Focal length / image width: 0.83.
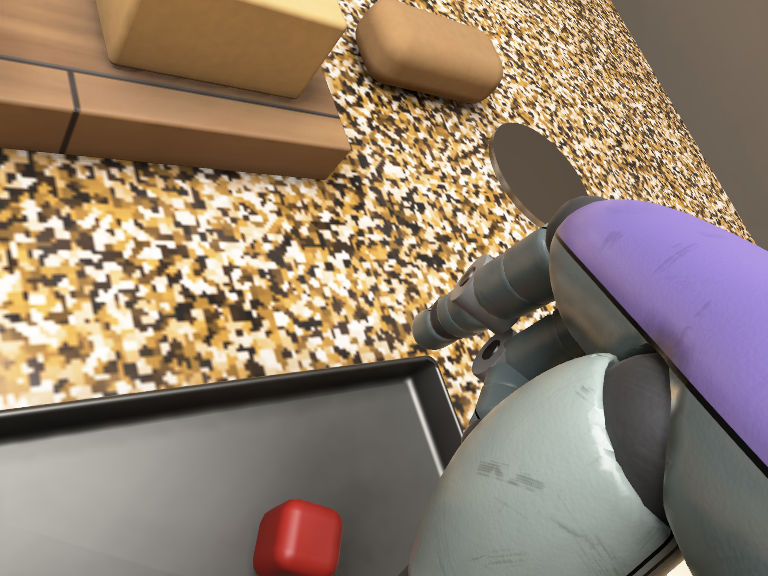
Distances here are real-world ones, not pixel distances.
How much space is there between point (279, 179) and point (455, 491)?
258 mm

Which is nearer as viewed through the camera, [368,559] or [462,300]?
[462,300]

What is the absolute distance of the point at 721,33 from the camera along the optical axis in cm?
79.5

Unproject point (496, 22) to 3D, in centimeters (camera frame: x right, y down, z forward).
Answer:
(10.0, -23.6, 57.2)

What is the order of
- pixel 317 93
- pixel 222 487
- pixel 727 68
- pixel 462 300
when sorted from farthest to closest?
1. pixel 727 68
2. pixel 317 93
3. pixel 222 487
4. pixel 462 300

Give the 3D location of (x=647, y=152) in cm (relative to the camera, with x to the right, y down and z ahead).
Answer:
(25.9, -13.3, 63.3)

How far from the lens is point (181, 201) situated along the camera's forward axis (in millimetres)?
284

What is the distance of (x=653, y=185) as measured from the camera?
60.1 cm

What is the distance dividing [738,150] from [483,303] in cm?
76.3

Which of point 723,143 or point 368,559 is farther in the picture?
point 723,143

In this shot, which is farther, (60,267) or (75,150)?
(75,150)

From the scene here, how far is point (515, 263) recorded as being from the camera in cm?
14.4

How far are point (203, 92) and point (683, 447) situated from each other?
0.26 meters

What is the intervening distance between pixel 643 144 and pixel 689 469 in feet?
2.08

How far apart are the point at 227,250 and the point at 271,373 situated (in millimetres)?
59

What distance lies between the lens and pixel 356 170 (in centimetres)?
36.3

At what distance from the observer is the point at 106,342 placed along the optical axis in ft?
0.77

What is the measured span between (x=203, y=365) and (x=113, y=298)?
0.138ft

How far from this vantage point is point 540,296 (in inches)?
5.70

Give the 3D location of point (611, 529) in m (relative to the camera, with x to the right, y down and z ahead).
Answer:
(0.027, 0.029, 0.076)

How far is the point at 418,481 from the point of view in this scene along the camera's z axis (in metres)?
0.28

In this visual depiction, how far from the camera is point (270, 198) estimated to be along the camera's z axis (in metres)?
0.32

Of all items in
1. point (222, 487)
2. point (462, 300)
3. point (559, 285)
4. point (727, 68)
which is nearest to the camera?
point (559, 285)
